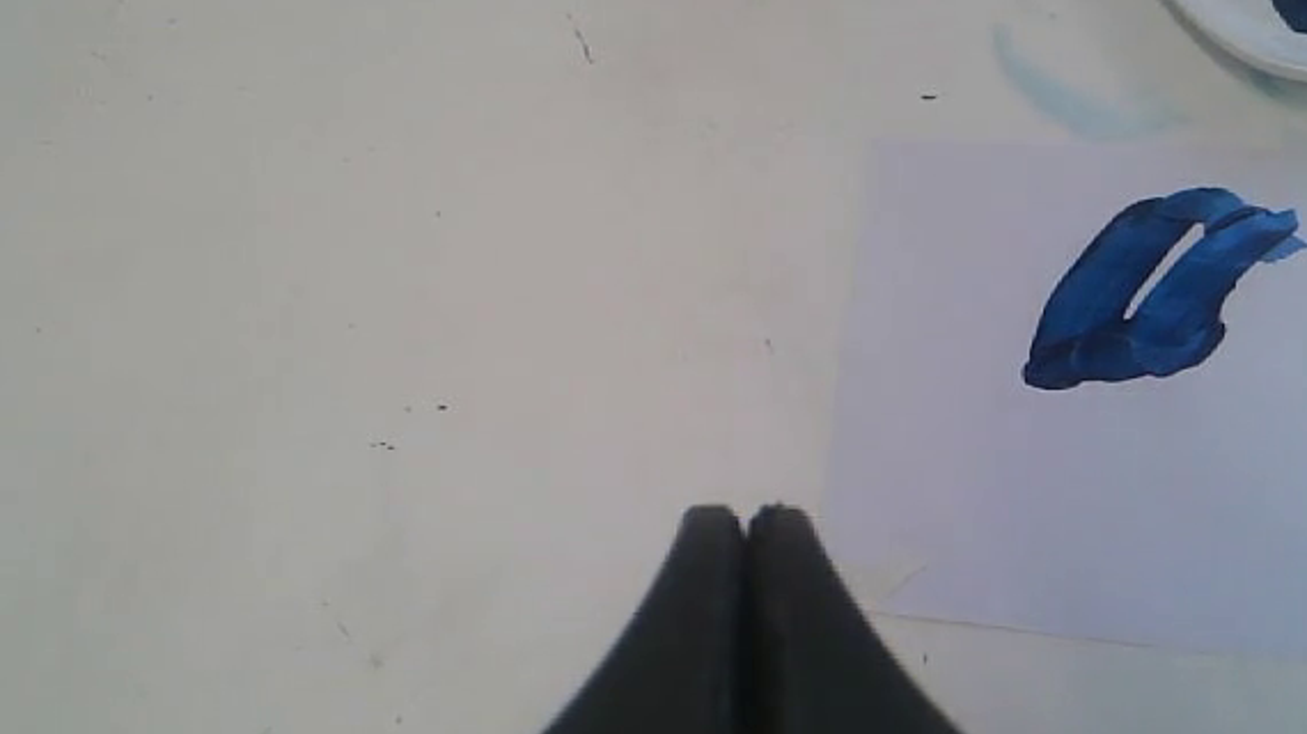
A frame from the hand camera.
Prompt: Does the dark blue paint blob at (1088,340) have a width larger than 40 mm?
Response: Yep

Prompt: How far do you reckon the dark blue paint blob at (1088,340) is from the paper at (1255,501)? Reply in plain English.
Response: Just about 75 mm.

